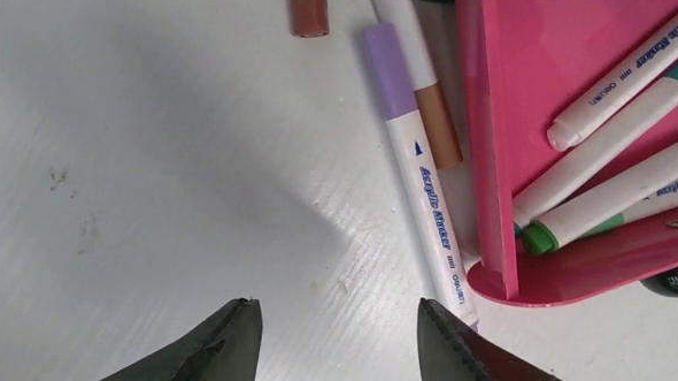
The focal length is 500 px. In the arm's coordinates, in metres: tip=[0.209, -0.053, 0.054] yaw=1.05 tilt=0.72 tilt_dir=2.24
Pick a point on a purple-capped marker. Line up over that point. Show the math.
Purple-capped marker: pixel (418, 187)
Going straight down, the gripper lands at: (305, 275)
Gap right in the picture ~ 0.039 m
Gap up in the picture ~ 0.032 m
Picture right, in the arm's axes = (cos(yaw), sin(yaw)) = (cos(1.05), sin(1.05)) = (0.498, 0.867)
Picture up, in the arm's axes = (-sin(yaw), cos(yaw)) = (-0.867, 0.498)
Move = gap right * picture right + gap up * picture up = 0.039 * (0.498, 0.867) + 0.032 * (-0.867, 0.498) = (-0.008, 0.050) m
New position = tip + move = (0.209, -0.053) + (-0.008, 0.050) = (0.201, -0.003) m
Distance to move = sqrt((-0.008)**2 + 0.050**2) = 0.051 m
Lined up to begin with (within 0.02 m)? 0.051 >= 0.02, so no
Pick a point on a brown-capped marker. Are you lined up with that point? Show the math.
Brown-capped marker: pixel (437, 122)
Going straight down, the gripper lands at: (305, 275)
Gap right in the picture ~ 0.046 m
Gap up in the picture ~ 0.055 m
Picture right, in the arm's axes = (cos(yaw), sin(yaw)) = (cos(1.05), sin(1.05)) = (0.498, 0.867)
Picture up, in the arm's axes = (-sin(yaw), cos(yaw)) = (-0.867, 0.498)
Move = gap right * picture right + gap up * picture up = 0.046 * (0.498, 0.867) + 0.055 * (-0.867, 0.498) = (-0.025, 0.067) m
New position = tip + move = (0.209, -0.053) + (-0.025, 0.067) = (0.184, 0.014) m
Distance to move = sqrt((-0.025)**2 + 0.067**2) = 0.072 m
Lined up (within 0.02 m)? 0.072 >= 0.02, so no
